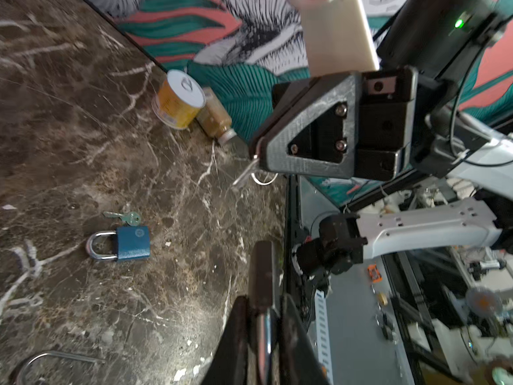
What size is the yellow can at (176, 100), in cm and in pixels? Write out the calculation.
Real span ≈ 9.5 cm
Edges: (161, 120), (193, 79)
Span in pixels = √((193 − 161)² + (120 − 79)²) = 52 px
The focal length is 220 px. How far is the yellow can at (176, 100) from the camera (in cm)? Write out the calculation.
Depth = focal length × real span ÷ span in pixels = 220 × 9.5 ÷ 52 = 40.2 cm
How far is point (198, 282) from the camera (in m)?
0.31
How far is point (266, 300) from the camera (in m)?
0.08
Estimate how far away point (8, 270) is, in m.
0.20
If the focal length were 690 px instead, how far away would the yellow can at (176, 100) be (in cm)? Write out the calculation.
Depth = focal length × real span ÷ span in pixels = 690 × 9.5 ÷ 52 = 126.1 cm
